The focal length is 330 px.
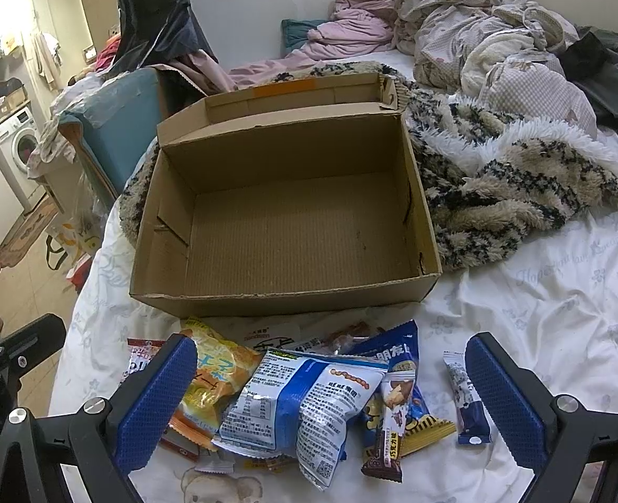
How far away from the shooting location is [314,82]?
45.9cm

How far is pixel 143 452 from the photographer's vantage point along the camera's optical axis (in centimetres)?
6.9

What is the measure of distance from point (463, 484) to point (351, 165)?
36.2 centimetres

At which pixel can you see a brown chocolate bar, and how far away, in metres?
[390, 420], 0.207 metres

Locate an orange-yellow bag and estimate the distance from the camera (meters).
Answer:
[211,378], 0.240 meters

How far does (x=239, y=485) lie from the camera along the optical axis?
0.701 feet

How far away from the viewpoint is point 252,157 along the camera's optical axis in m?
0.371

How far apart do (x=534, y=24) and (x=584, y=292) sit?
2.417 ft

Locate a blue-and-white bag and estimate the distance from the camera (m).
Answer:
[303, 405], 0.207 m

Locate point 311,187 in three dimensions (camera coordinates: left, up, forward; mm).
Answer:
(-3, 81, 410)

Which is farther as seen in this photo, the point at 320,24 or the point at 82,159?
the point at 320,24

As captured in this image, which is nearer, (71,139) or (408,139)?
(408,139)

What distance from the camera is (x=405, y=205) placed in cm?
34.2

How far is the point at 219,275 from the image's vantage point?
0.379 meters

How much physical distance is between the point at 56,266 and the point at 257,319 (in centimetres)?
139.3

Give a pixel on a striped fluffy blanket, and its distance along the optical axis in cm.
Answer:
(514, 188), 32.3 cm

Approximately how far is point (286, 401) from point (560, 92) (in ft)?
2.120

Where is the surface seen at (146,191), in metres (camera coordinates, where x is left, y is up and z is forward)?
(0.241, 0.086, 0.431)

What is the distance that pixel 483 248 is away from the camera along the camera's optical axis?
0.311 meters

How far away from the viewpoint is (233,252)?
0.390 metres

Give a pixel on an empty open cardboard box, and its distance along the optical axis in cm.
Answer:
[287,215], 39.9 cm

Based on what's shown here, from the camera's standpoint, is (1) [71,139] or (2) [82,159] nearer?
(1) [71,139]

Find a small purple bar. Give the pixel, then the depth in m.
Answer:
[466,399], 0.224 m
